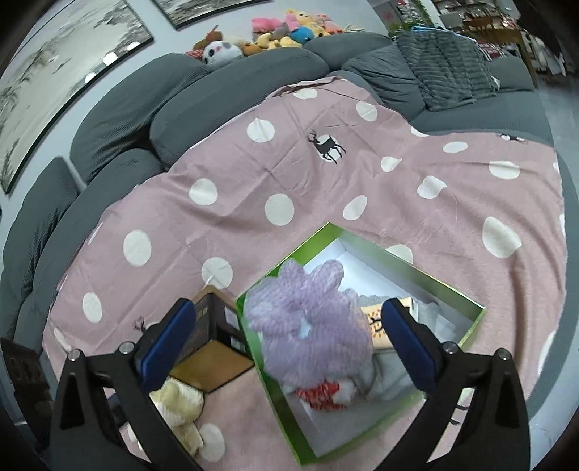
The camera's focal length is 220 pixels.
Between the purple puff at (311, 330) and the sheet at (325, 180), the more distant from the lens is the sheet.
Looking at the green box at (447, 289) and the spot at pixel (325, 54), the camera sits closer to the green box at (447, 289).
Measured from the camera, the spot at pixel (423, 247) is 284 millimetres away.
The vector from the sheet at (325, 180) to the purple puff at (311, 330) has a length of 409 millimetres.
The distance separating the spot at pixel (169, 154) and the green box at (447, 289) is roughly 666 millimetres.
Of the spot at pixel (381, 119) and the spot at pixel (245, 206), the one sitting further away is the spot at pixel (381, 119).
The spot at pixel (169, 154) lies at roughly 527 millimetres from the camera.
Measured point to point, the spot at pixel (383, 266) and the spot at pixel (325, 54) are 875 millimetres apart.
